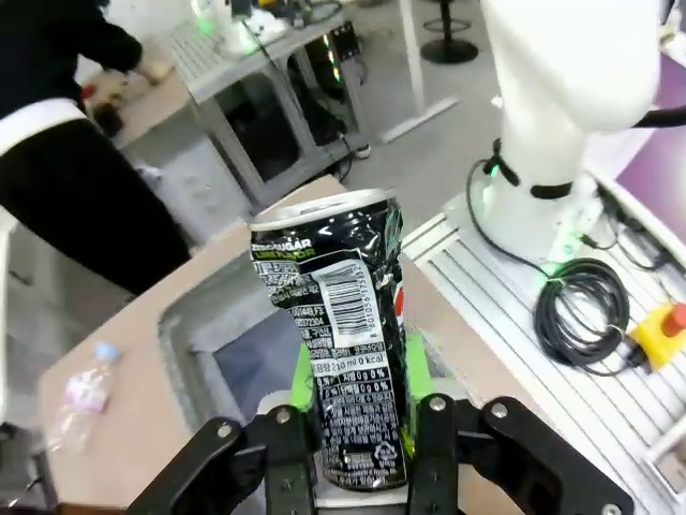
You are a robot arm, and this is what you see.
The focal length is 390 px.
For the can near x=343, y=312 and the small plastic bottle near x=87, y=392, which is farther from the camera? The small plastic bottle, by depth.
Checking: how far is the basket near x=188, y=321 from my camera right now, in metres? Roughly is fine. It's 0.42 m away.
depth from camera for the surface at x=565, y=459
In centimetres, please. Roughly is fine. That's 8 cm.
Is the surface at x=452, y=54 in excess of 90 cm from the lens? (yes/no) yes
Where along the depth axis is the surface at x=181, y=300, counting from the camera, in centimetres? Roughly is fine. 40 cm.
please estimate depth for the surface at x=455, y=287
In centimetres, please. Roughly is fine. It's 57 cm away.
